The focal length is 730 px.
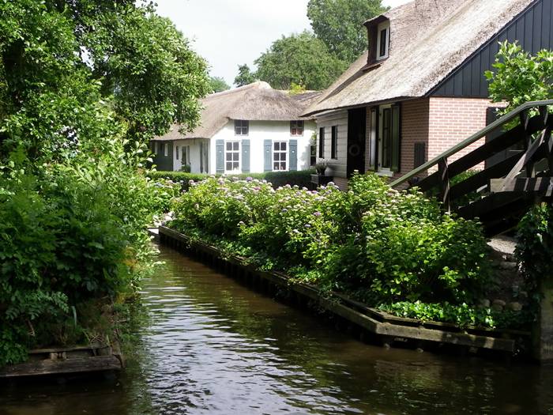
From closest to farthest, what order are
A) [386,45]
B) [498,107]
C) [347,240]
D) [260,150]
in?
[347,240] → [498,107] → [386,45] → [260,150]

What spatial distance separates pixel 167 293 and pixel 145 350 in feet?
15.7

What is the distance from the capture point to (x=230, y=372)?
376 inches

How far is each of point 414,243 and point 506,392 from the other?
2.85m

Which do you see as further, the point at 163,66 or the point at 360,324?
the point at 163,66

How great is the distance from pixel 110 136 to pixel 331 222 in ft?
14.0

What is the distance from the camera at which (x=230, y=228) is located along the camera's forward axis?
750 inches

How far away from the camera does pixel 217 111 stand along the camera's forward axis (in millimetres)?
47094

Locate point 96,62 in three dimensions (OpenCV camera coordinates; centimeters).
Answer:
(-380, -307, 1553)

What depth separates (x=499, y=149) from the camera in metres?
12.1

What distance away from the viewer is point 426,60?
2062 centimetres

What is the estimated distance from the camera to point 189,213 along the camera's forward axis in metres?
22.7

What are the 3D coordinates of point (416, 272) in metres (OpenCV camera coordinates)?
(2.08, 0.96, 10.91)

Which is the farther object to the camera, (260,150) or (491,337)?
(260,150)

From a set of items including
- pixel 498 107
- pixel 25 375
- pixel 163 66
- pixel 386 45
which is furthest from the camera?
pixel 386 45

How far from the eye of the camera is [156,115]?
17016 mm

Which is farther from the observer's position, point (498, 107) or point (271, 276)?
point (498, 107)

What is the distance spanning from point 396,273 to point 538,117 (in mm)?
3355

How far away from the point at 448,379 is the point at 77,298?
15.6 ft

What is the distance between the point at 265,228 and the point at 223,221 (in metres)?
3.33

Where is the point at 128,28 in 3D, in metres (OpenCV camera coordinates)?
(-3.10, -3.76, 15.39)

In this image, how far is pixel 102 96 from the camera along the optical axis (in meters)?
17.4

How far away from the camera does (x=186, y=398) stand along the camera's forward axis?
8453 millimetres
